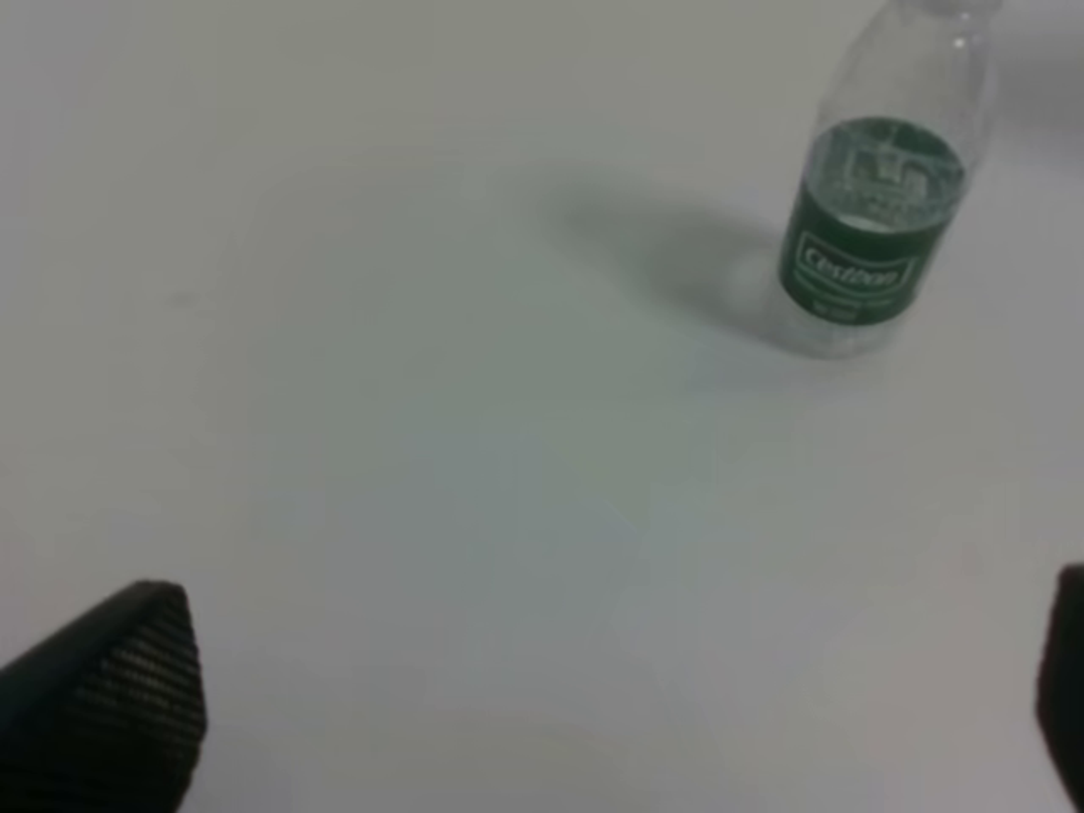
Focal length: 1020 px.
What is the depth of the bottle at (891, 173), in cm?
34.4
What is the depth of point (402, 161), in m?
0.497
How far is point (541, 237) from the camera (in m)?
0.467
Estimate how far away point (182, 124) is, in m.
0.509
